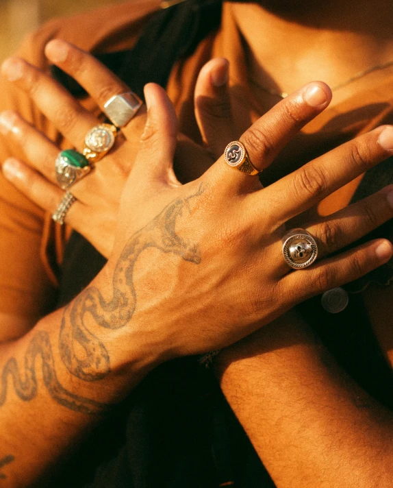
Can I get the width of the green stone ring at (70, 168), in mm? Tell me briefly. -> Looks like 22 mm.
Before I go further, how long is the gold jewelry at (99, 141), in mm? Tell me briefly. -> It's 24 mm long.
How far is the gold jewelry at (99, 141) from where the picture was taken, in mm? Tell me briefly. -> Roughly 425 mm.
